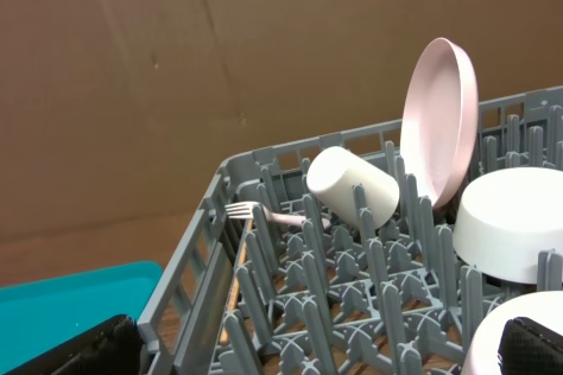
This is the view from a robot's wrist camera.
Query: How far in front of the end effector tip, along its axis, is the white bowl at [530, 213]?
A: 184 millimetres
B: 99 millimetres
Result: A
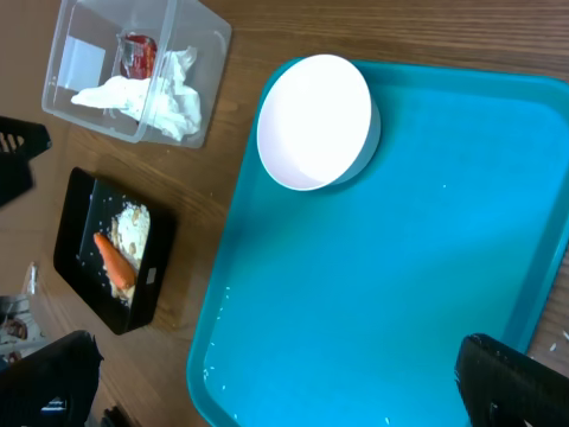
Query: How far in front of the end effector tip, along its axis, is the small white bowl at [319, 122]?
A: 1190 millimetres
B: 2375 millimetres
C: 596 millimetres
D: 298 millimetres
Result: D
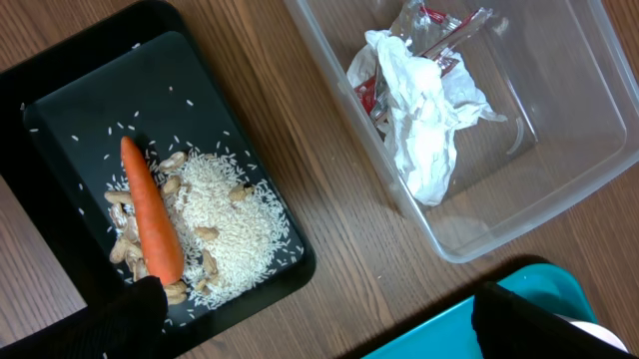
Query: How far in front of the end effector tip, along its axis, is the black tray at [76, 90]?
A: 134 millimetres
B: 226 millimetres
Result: B
